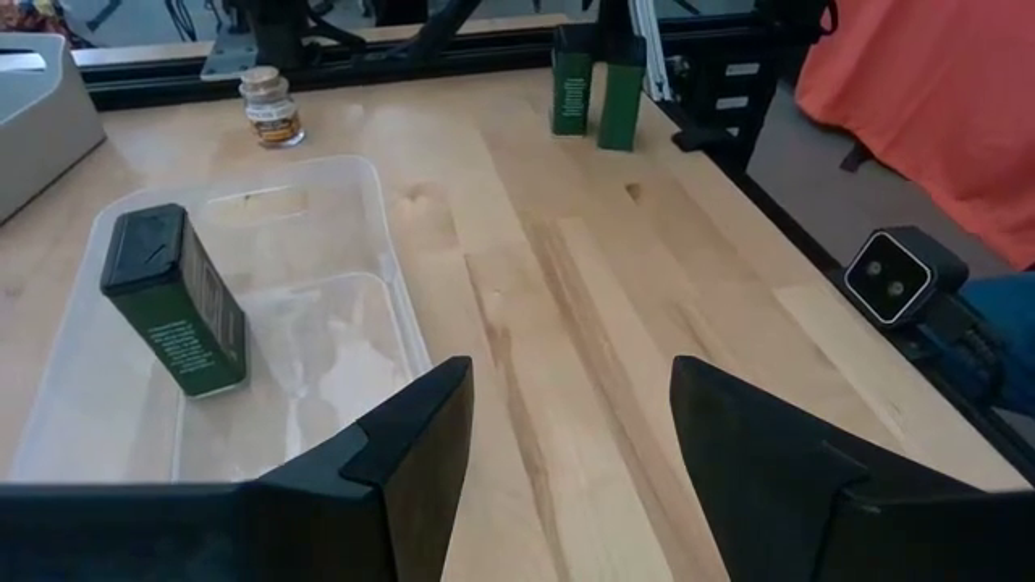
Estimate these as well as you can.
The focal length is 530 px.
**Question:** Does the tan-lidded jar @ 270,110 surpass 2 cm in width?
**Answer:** Yep.

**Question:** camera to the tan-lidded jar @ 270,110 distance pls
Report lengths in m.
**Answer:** The camera is 0.447 m from the tan-lidded jar @ 270,110.

